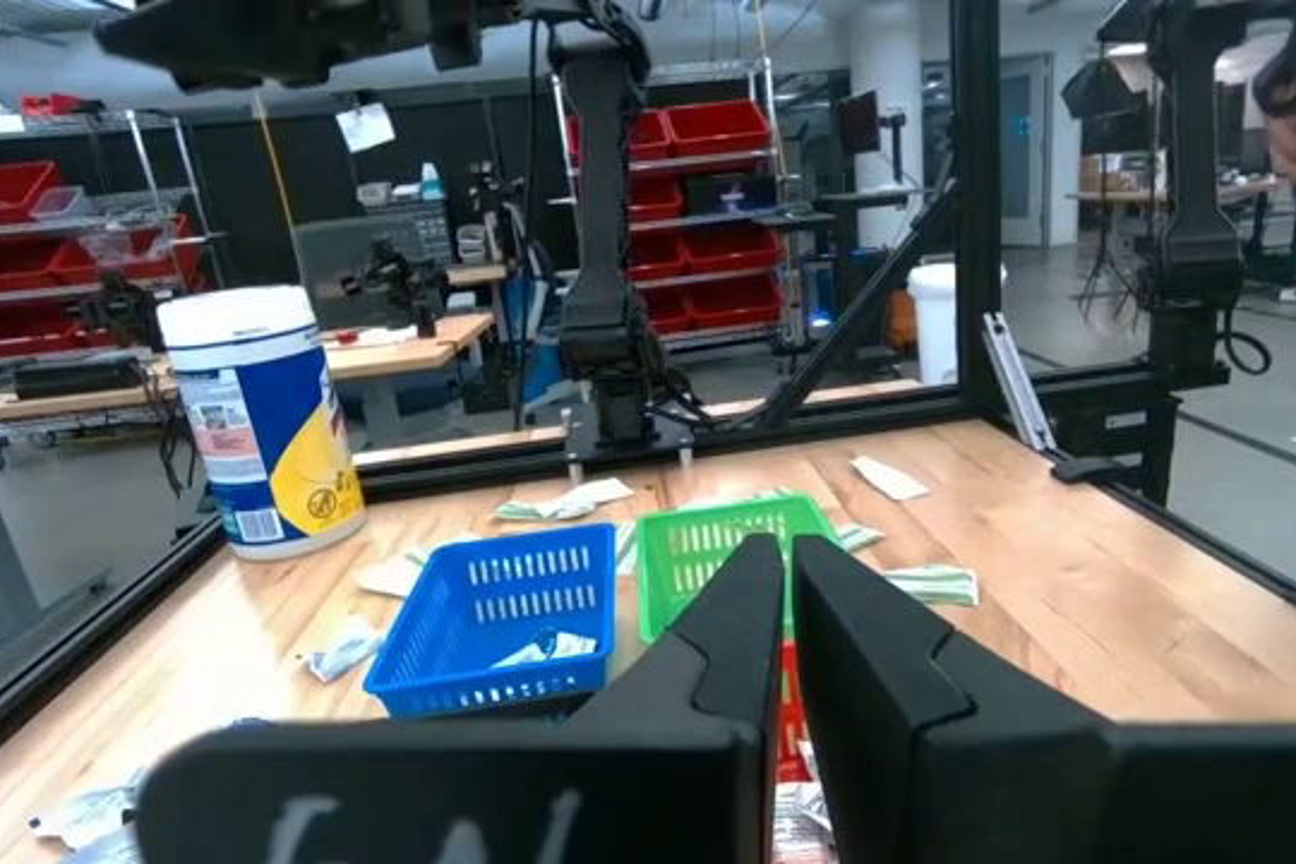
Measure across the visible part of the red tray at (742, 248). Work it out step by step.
Actual span ≈ 44.1 cm
Edges: (688, 253), (779, 245)
Apparent span = √((779 - 688)² + (253 - 245)²) = 91 px
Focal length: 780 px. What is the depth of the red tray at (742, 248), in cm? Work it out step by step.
Distance from the camera = focal length × actual span / apparent span = 780 × 44.1 / 91 = 378.0 cm
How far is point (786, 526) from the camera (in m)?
0.50
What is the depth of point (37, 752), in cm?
41.4
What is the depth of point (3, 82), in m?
3.38
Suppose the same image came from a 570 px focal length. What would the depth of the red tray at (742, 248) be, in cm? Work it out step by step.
Distance from the camera = focal length × actual span / apparent span = 570 × 44.1 / 91 = 276.2 cm
